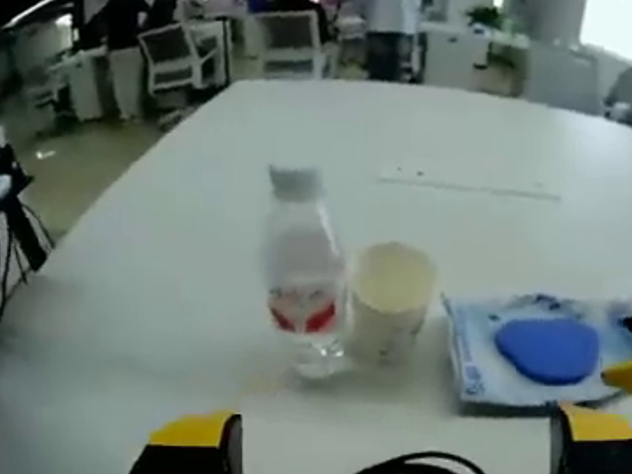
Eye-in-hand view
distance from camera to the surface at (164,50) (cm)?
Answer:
233.4 cm
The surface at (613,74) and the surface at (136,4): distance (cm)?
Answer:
388.0 cm
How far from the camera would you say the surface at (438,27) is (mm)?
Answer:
2583 mm
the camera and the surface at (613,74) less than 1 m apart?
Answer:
no
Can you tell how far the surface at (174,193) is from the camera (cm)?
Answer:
53.5 cm
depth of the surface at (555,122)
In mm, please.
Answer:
801 mm
